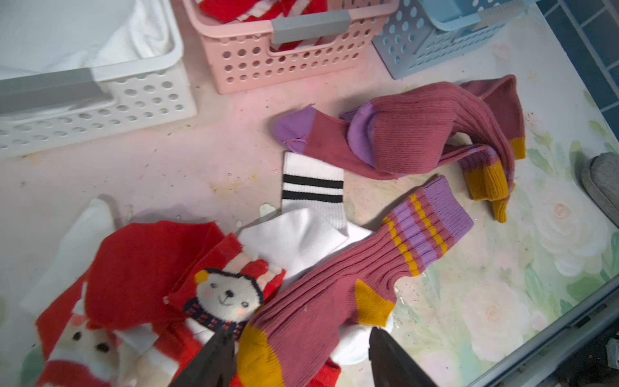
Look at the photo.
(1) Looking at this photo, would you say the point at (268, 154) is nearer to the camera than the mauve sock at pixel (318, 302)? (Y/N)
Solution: N
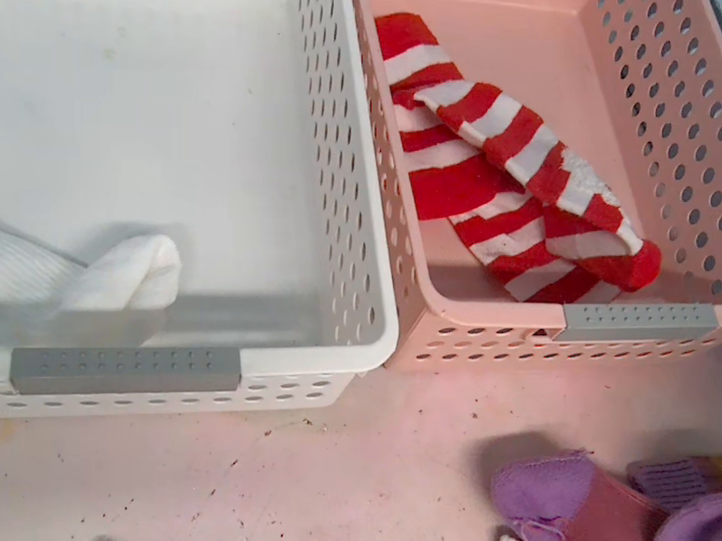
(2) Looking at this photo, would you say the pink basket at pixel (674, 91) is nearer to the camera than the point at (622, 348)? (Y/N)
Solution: N
